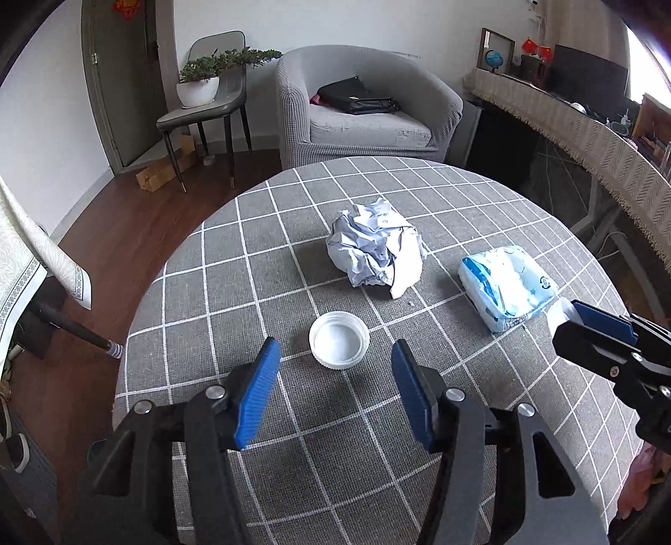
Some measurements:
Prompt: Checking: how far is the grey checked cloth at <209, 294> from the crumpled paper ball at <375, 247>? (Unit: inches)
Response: That's roughly 4.3 inches.

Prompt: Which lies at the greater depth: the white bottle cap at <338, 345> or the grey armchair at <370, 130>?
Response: Probably the grey armchair.

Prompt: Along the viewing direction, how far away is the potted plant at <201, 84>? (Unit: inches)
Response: It's roughly 32.2 inches from the lens.

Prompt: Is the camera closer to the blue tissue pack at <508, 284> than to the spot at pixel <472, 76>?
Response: yes

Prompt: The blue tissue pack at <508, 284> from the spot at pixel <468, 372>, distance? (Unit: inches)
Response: About 2.7 inches.

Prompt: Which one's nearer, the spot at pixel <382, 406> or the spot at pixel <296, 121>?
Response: the spot at pixel <382, 406>

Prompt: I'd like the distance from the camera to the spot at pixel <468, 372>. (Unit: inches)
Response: 5.0 inches from the camera.

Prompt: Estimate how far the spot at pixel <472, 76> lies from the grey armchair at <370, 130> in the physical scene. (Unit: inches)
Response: Estimated: 36.8 inches.

